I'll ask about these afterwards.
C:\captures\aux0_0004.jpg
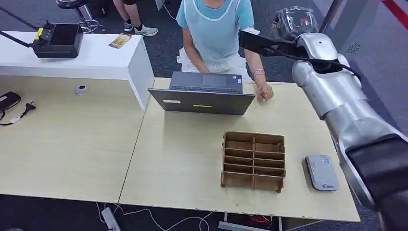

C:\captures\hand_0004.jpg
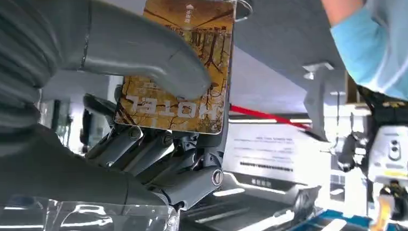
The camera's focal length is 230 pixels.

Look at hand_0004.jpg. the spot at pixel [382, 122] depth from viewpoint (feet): 5.1
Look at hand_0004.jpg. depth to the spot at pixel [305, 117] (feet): 20.9
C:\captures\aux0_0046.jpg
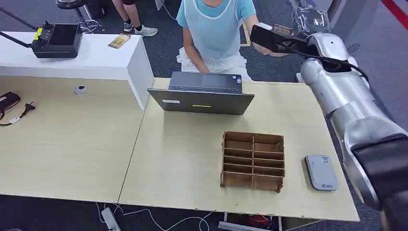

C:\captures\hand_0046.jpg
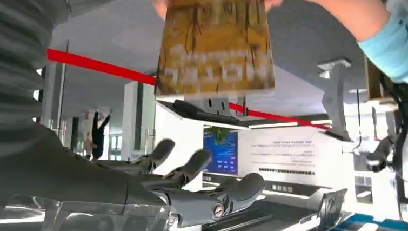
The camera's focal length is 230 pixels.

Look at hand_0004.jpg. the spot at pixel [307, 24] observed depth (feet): 7.2
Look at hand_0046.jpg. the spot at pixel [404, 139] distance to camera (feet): 4.7
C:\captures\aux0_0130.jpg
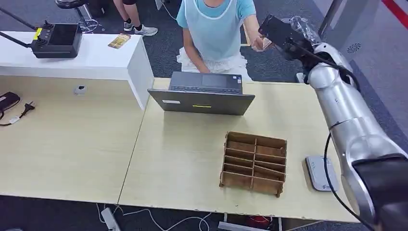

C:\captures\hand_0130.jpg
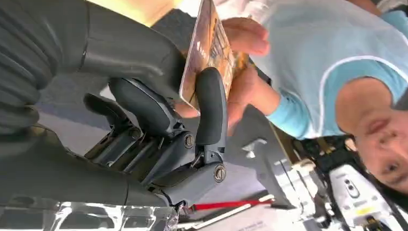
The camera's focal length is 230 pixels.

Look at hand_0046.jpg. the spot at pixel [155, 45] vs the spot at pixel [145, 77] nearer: spot at pixel [145, 77]
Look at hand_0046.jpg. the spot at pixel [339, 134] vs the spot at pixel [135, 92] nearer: spot at pixel [339, 134]
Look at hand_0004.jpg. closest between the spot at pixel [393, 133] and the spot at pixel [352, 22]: spot at pixel [352, 22]
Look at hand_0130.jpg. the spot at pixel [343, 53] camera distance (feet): 1.9
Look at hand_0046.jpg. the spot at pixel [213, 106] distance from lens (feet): 4.1
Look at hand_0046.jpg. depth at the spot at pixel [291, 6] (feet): 6.3
